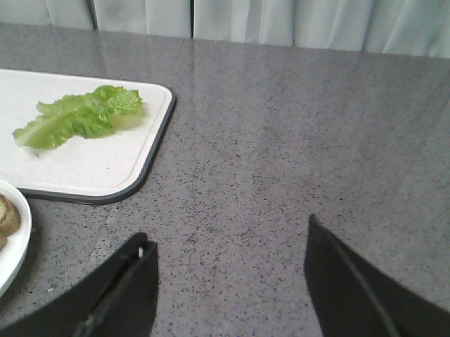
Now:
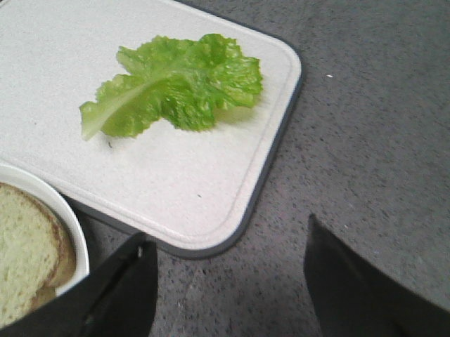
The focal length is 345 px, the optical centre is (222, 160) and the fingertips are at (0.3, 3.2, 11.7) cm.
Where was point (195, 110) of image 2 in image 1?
[98, 125]
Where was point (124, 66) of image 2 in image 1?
[43, 112]
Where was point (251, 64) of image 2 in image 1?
[132, 92]
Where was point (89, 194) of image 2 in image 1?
[25, 182]
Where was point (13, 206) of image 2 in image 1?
out of view
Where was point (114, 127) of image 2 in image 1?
[40, 143]
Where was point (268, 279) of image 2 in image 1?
[164, 202]
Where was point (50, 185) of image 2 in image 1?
out of view
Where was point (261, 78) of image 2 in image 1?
[142, 99]
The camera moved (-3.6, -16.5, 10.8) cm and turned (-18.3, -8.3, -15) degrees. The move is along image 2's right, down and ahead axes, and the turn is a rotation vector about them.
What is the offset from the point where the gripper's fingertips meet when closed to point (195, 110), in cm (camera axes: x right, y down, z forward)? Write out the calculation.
Match in image 1: (98, 125)
Lens distortion: small
With the camera's turn undone = (98, 125) rotated by (18.3, 8.3, 15) degrees = (171, -17)
Shift in y = -17 - 110 = -127 px
Pixels from centre = -17 - 160 = -177 px
Depth = (focal length * move down - pixels from centre * move ahead) / shift = (345 * (-16.5) - (-177) * 10.8) / (-127) = (-5692.5 - (-1911.6)) / (-127) = -3780.9 / (-127) = 29.8 cm
Right of the camera = (x - centre x) * depth / focal length = (195 - 222) * 29.8 / 345 = -2.3 cm
Down from the camera = (y - centre y) * depth / focal length = (110 - 160) * 29.8 / 345 = -4.3 cm
Offset = (right, down, depth) - fingertips = (-2.3, -4.3, 29.8) - (0.3, 3.2, 11.7) = (-2.6, -7.5, 18.1) cm
Between the fingers? no
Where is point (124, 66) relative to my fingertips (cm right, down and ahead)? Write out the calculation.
Match in image 1: (43, 112)
Lens distortion: small
With the camera's turn undone = (43, 112) rotated by (18.3, 8.3, 15) degrees = (119, -45)
Shift in y = -45 - 66 = -111 px
Pixels from centre = -45 - 160 = -205 px
Depth = (focal length * move down - pixels from centre * move ahead) / shift = (345 * (-16.5) - (-205) * 10.8) / (-111) = (-5692.5 - (-2214)) / (-111) = -3478.5 / (-111) = 31.3 cm
Right of the camera = (x - centre x) * depth / focal length = (124 - 222) * 31.3 / 345 = -8.9 cm
Down from the camera = (y - centre y) * depth / focal length = (66 - 160) * 31.3 / 345 = -8.5 cm
Offset = (right, down, depth) - fingertips = (-8.9, -8.5, 31.3) - (0.3, 3.2, 11.7) = (-9.2, -11.7, 19.6) cm
Between the fingers? no
